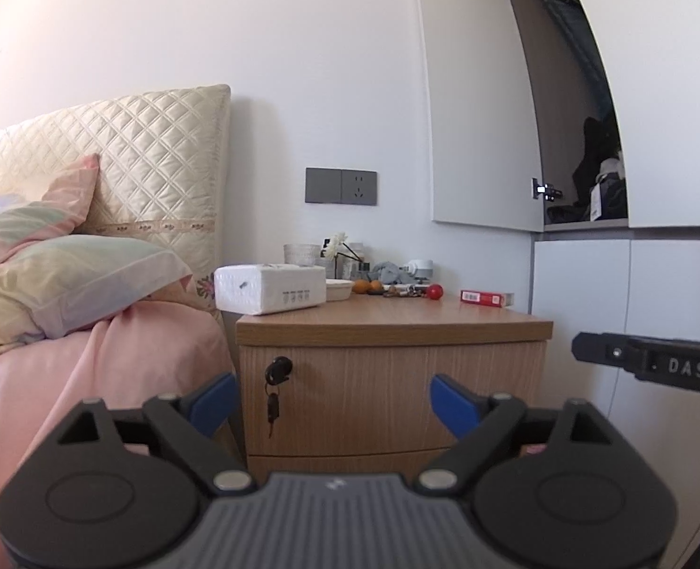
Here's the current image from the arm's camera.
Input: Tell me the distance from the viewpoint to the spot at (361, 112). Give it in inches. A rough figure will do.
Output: Roughly 32 in.
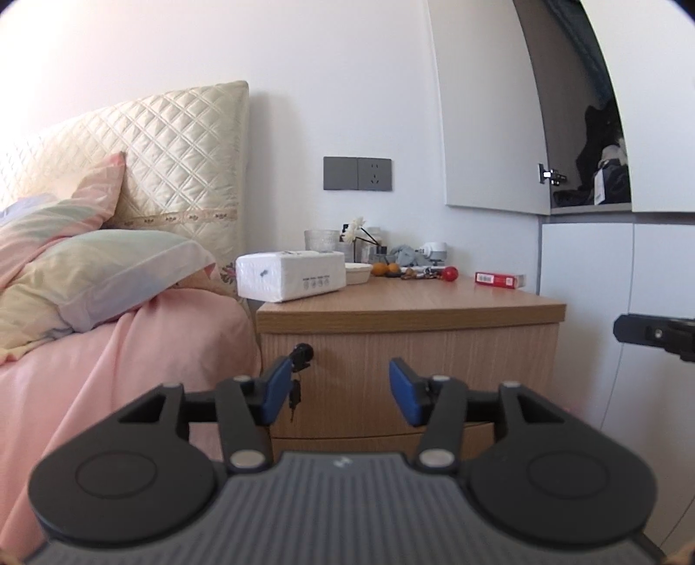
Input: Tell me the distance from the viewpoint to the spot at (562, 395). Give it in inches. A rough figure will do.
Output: Roughly 28 in.
